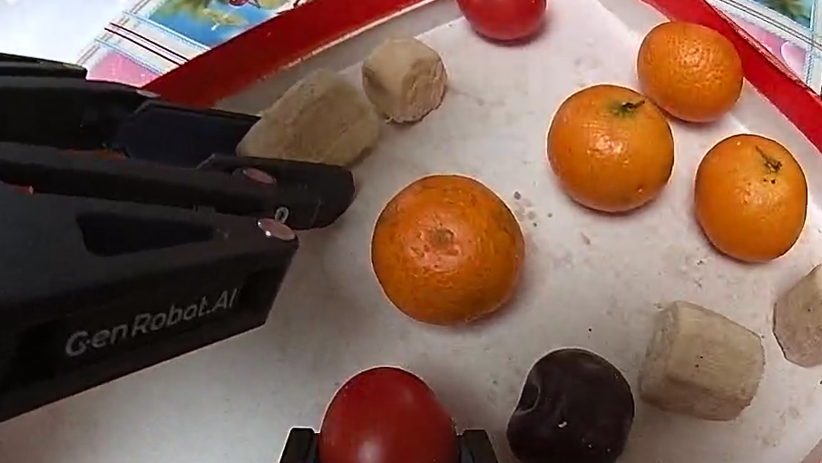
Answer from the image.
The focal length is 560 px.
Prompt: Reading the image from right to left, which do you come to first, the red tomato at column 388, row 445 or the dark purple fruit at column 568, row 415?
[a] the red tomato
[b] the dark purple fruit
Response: [b]

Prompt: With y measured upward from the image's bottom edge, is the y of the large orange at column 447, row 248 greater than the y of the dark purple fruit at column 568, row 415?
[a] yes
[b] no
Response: [a]

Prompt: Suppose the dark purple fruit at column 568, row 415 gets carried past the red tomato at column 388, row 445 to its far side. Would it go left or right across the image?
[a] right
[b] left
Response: [b]

